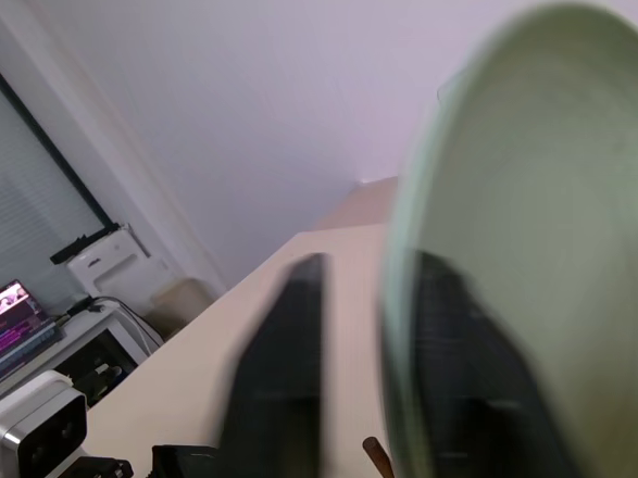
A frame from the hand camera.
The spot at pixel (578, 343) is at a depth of fifteen centimetres.
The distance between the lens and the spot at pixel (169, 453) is twenty-eight centimetres.
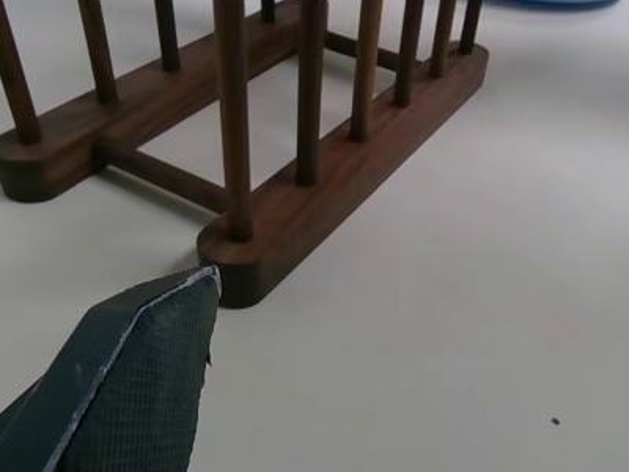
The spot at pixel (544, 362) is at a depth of nineteen centimetres.
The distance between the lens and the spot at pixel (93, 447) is six centimetres.
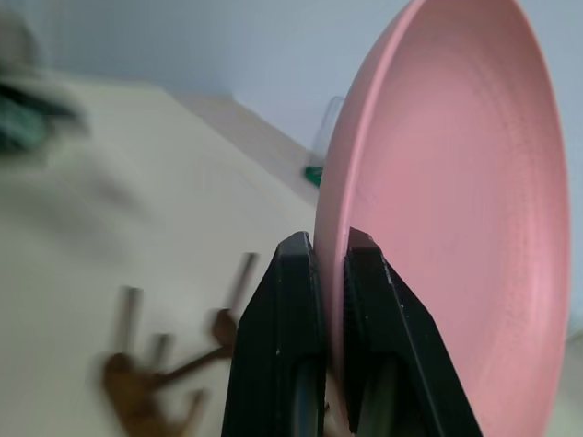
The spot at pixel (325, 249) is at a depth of eight centimetres.
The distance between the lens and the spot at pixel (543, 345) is nineteen centimetres.
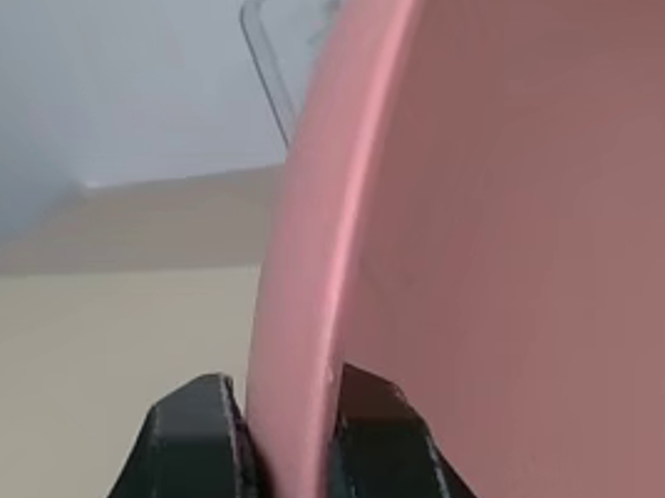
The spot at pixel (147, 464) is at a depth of seven centimetres.
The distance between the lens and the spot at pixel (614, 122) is seventeen centimetres.
